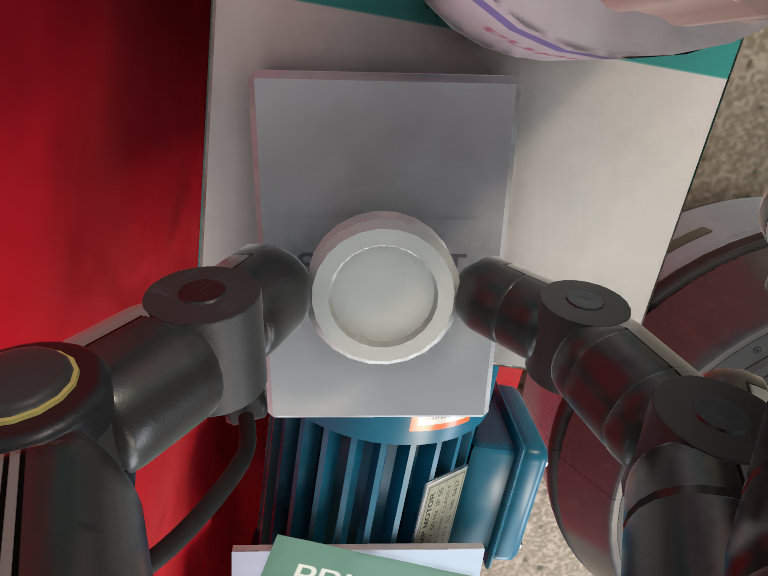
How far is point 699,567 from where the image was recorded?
0.08m

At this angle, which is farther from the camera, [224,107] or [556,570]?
[556,570]

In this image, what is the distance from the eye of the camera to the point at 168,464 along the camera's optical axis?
37.3cm

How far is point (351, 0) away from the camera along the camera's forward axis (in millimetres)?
167

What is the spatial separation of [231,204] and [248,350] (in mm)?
75

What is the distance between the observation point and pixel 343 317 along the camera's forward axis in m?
0.16

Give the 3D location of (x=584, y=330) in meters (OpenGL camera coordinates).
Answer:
(0.045, -0.009, -0.128)

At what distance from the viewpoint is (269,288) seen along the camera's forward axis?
0.14 m

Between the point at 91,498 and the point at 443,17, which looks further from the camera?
the point at 443,17

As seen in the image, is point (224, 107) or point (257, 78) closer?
point (257, 78)

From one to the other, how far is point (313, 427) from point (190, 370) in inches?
12.43

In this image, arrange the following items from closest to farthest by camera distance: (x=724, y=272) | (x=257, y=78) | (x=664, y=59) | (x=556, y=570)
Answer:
(x=257, y=78), (x=664, y=59), (x=724, y=272), (x=556, y=570)

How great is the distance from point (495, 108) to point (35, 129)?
0.13m

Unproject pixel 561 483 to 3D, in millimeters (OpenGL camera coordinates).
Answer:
(228, -252, -738)

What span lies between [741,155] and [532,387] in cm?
44.8

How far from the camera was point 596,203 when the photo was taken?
0.630 ft

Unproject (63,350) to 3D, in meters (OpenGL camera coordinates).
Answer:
(-0.059, -0.011, -0.105)

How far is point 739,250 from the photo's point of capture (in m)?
0.65

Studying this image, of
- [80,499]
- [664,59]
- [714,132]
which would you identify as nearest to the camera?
[80,499]

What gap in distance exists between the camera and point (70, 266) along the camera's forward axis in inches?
7.80

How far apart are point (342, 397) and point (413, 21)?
0.391ft

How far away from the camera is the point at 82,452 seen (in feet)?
0.29

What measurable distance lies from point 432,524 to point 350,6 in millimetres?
382
